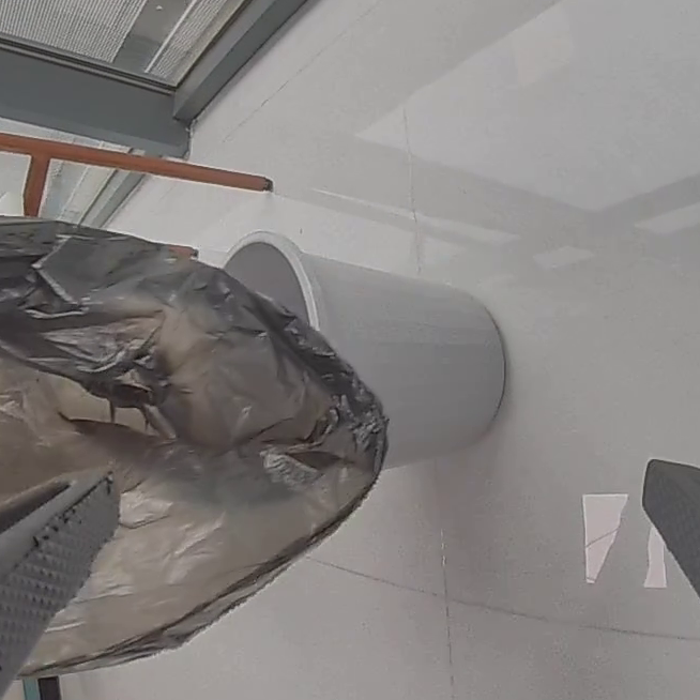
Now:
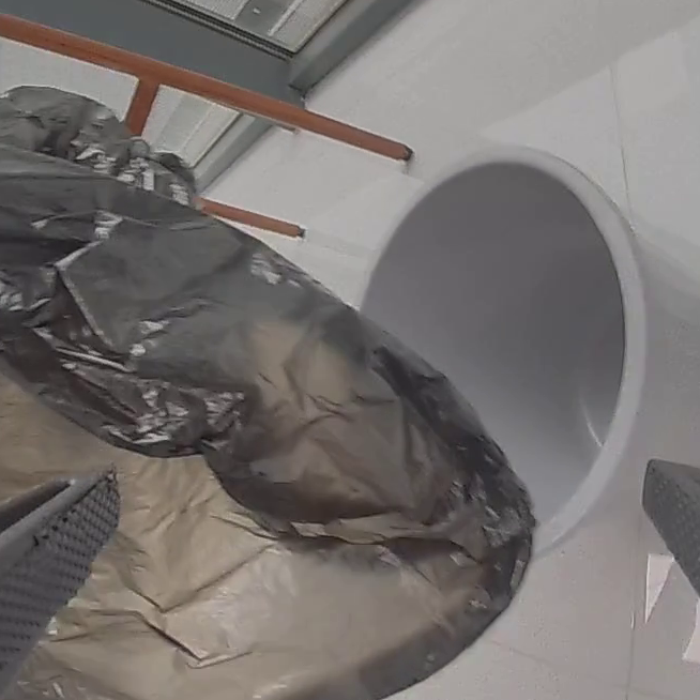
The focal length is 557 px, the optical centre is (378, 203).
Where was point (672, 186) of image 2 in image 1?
[504, 203]
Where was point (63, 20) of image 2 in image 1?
out of view
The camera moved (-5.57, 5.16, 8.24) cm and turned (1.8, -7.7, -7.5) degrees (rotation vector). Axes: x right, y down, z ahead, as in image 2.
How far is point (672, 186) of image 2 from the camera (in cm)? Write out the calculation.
Match in image 1: (504, 203)
Lens distortion: too large to triangulate
Depth ≈ 44.1 cm
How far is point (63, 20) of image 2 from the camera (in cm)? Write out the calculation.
Match in image 1: out of view, so can't triangulate
Depth ≈ 98.9 cm
